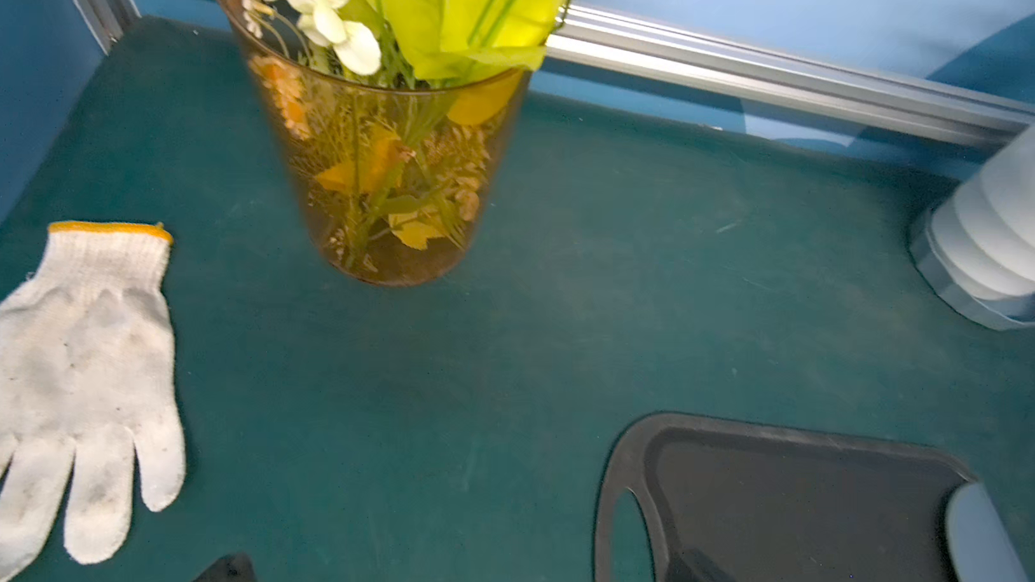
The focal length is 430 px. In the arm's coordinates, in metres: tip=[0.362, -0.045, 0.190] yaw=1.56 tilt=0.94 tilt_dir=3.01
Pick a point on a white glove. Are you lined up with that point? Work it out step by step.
White glove: pixel (70, 354)
Spot straight below the gripper: (418, 536)
Gap right in the image: about -0.208 m
Gap up in the image: about 0.091 m
Image right, in the arm's axes = (cos(yaw), sin(yaw)) = (cos(1.56), sin(1.56)) = (0.011, 1.000)
Image up, in the arm's axes = (-sin(yaw), cos(yaw)) = (-1.000, 0.011)
Move = gap right * image right + gap up * image up = -0.208 * (0.011, 1.000) + 0.091 * (-1.000, 0.011) = (-0.093, -0.207) m
Goal = tip + move = (0.362, -0.045) + (-0.093, -0.207) = (0.269, -0.252) m
Distance to move = sqrt((-0.093)^2 + (-0.207)^2) = 0.227 m
Lined up (within 0.02 m)? 0.227 >= 0.02, so no
